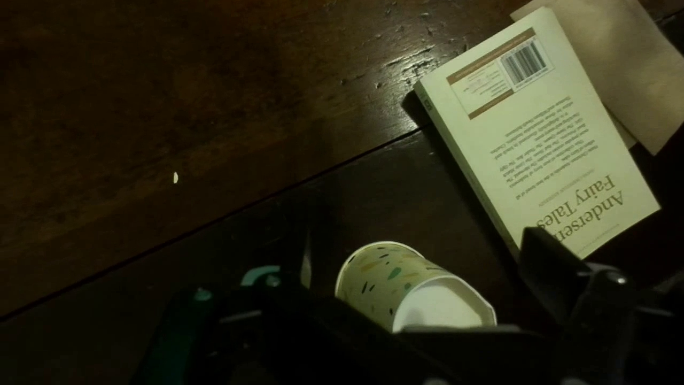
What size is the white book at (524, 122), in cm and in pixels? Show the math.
True size ≈ 19.3 cm
Opposite edges: (479, 44), (597, 247)
Size in the image = sqrt((597 - 479)^2 + (247 - 44)^2) = 235 px
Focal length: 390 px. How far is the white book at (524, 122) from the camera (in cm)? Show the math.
Distance = focal length * true size / size in the image = 390 * 19.3 / 235 = 32.0 cm
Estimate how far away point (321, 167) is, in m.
0.319
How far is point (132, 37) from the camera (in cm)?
31.9
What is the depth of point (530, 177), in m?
0.320
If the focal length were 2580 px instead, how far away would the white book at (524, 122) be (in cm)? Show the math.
Distance = focal length * true size / size in the image = 2580 * 19.3 / 235 = 211.9 cm
